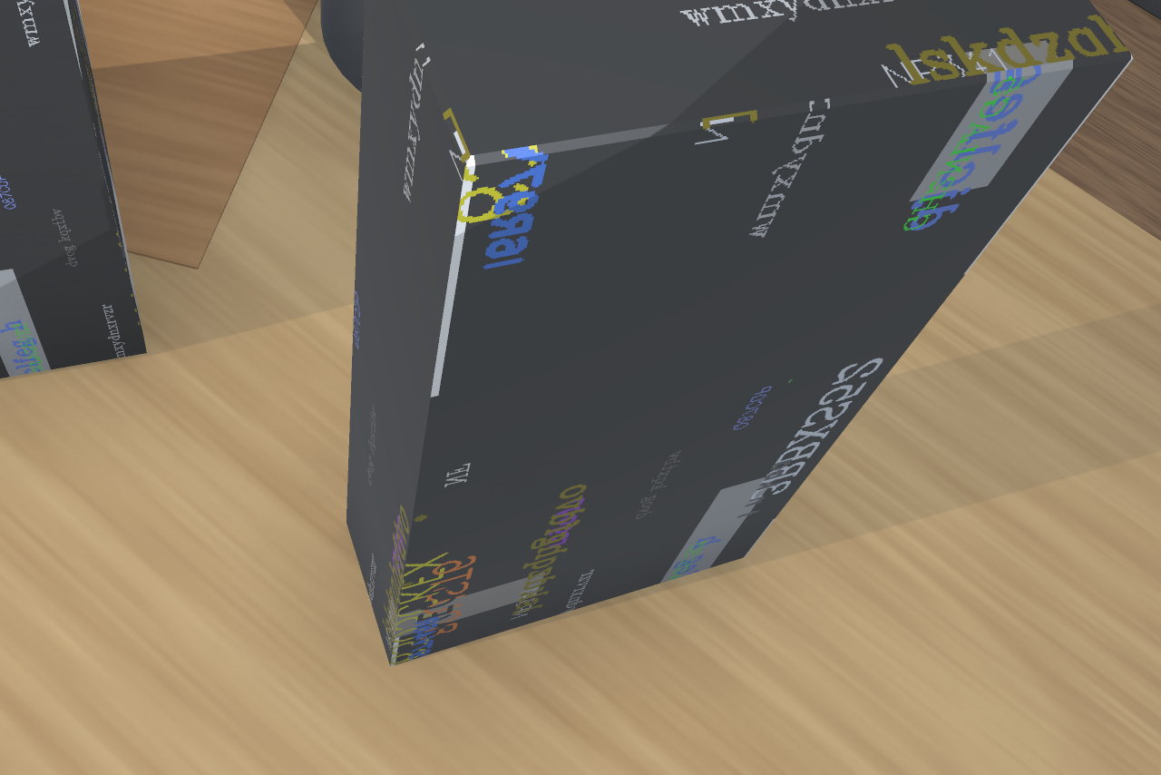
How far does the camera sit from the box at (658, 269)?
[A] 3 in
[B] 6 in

B

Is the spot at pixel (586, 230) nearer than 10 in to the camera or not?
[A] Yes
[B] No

A

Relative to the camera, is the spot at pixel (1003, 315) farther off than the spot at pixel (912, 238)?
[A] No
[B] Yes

B

